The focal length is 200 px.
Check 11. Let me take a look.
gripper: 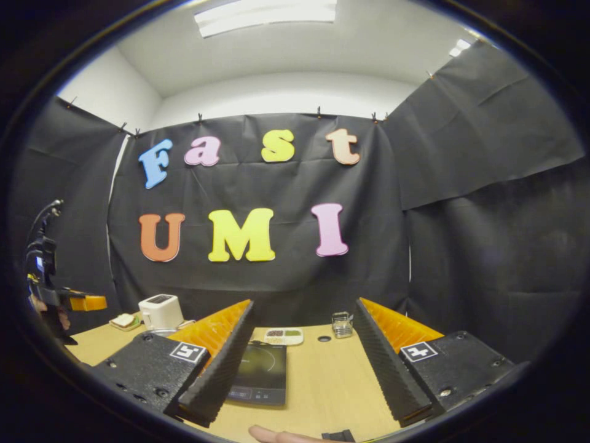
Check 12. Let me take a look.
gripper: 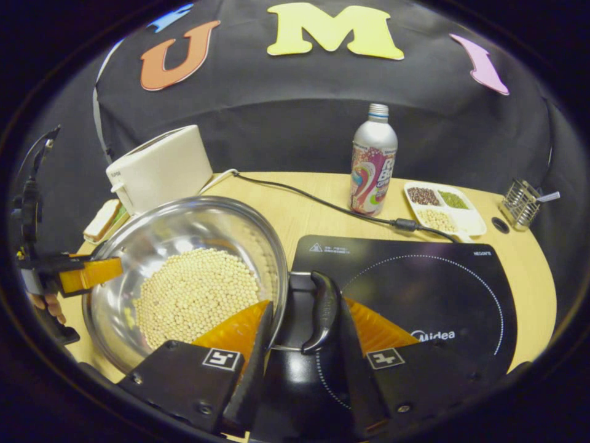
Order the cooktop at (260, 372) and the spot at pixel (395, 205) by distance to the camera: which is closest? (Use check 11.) cooktop at (260, 372)
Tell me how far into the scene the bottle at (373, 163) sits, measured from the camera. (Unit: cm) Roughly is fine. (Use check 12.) 25
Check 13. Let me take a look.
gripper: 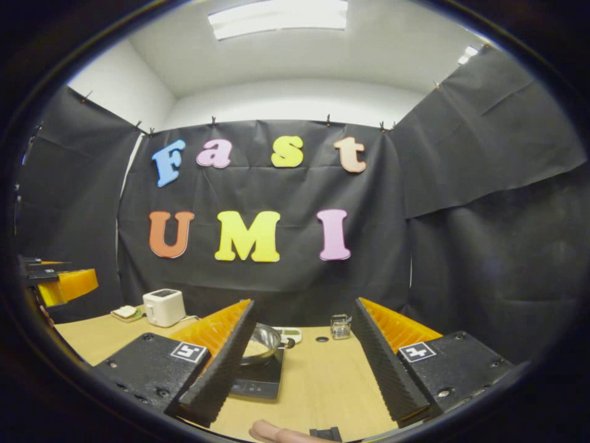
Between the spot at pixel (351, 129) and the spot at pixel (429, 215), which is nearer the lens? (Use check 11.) spot at pixel (429, 215)
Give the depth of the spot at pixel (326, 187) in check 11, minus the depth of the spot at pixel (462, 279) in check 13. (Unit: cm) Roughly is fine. 55
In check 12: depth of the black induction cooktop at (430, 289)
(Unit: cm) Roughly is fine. 14
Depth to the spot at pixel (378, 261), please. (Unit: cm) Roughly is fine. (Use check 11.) 96
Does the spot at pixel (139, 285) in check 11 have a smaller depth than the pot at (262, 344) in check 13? No.
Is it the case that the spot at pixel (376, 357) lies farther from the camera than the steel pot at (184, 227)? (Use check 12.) No.
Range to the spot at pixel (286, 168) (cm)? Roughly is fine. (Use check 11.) 114
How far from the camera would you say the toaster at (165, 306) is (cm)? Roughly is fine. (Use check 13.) 66
